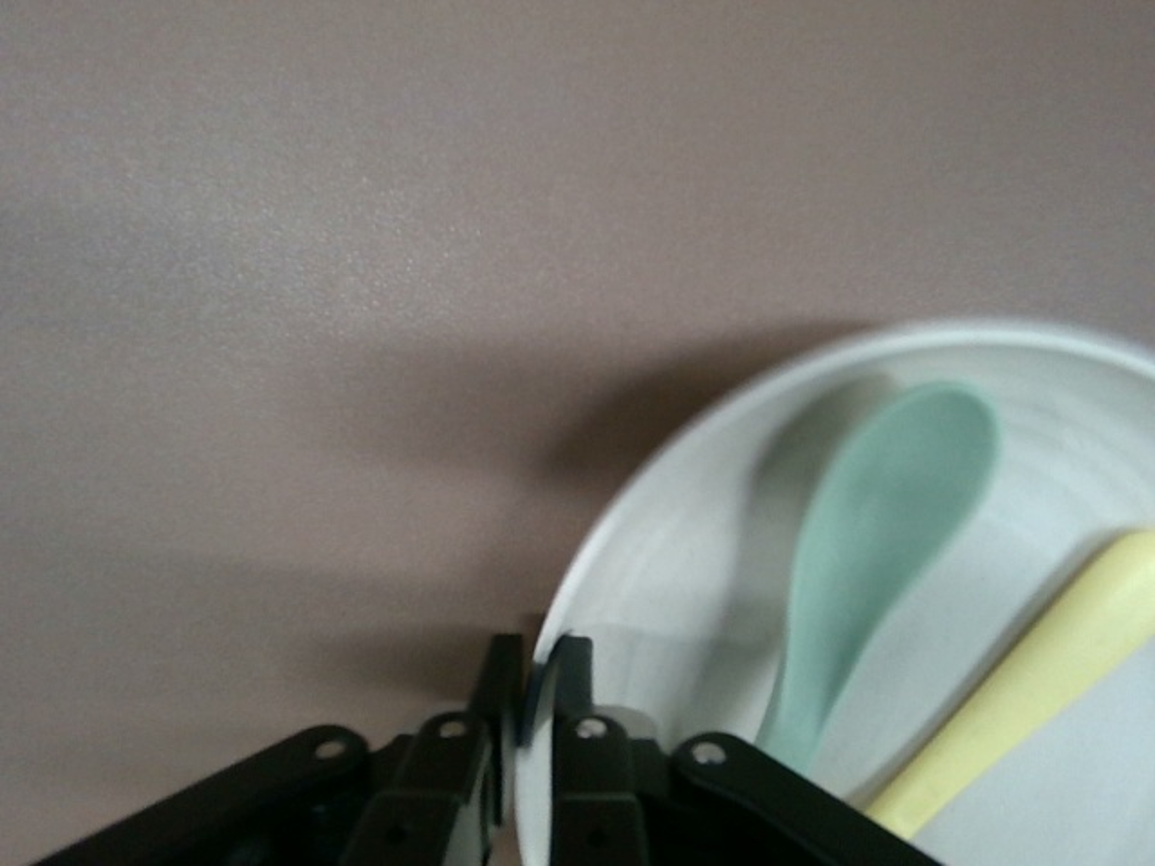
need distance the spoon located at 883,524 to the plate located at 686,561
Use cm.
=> 4.7 cm.
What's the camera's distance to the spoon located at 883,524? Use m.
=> 0.165 m.
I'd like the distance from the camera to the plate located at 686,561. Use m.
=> 0.168 m.
